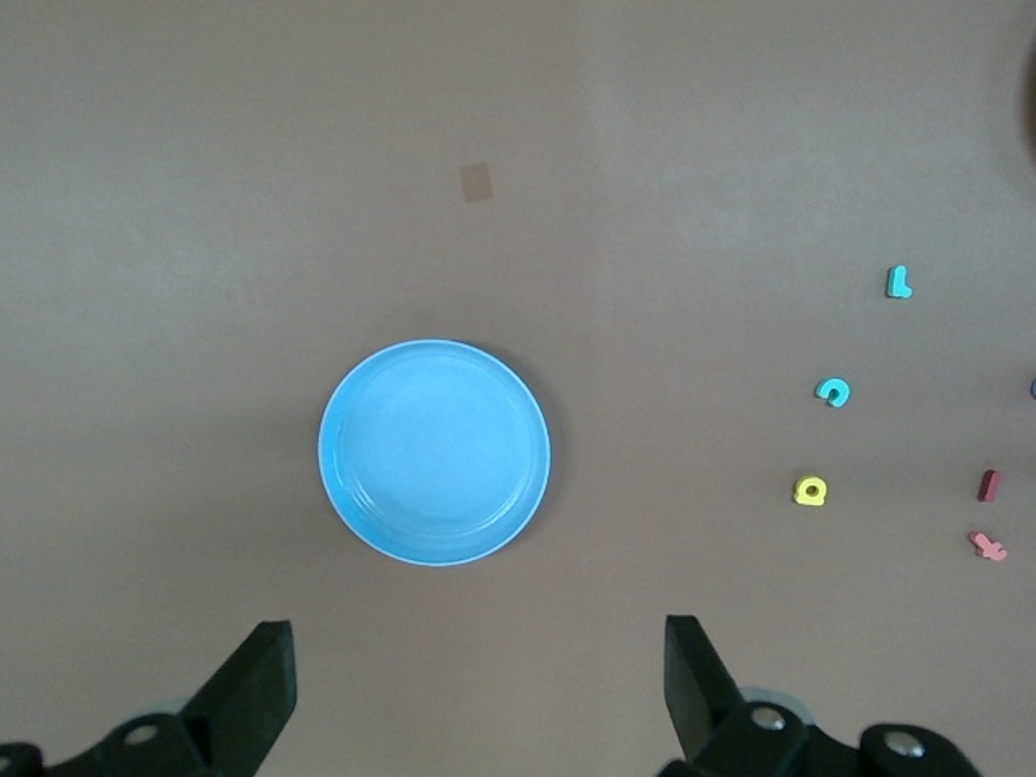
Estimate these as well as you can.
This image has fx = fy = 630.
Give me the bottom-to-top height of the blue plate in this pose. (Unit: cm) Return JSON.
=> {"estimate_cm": 2.0}
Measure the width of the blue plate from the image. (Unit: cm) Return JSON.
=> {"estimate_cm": 19.7}
